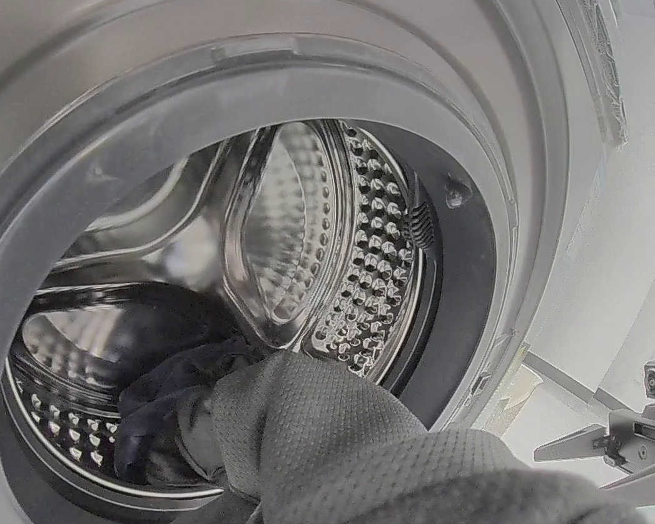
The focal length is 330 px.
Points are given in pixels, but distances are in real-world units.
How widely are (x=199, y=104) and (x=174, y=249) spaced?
1.048 ft

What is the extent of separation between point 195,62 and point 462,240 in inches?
6.99

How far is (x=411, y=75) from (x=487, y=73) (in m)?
0.06

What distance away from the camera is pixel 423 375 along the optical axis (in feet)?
0.87

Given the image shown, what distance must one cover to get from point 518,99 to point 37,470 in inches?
11.76

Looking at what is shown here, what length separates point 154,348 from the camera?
386mm

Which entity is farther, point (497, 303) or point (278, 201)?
point (278, 201)

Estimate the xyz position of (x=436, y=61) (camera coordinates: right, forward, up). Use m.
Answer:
(0.039, 0.109, 0.073)

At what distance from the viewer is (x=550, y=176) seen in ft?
0.63

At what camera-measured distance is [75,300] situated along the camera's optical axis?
307 mm

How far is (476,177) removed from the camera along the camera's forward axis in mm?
140

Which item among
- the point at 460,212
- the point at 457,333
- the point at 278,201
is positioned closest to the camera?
the point at 460,212

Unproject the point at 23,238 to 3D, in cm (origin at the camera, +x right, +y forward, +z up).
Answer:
(-6.5, 5.4, 0.8)

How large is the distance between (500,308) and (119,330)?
411mm

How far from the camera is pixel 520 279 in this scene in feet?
0.76

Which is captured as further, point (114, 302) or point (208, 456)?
point (114, 302)

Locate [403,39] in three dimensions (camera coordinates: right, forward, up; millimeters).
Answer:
(25, 97, 73)

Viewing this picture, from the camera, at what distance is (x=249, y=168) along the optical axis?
372 mm

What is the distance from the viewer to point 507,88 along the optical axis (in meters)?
0.14

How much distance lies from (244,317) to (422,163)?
34.7 cm

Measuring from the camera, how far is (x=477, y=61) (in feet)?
0.40

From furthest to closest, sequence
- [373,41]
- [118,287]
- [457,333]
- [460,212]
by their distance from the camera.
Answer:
[118,287]
[457,333]
[460,212]
[373,41]

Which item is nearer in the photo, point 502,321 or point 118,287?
point 502,321
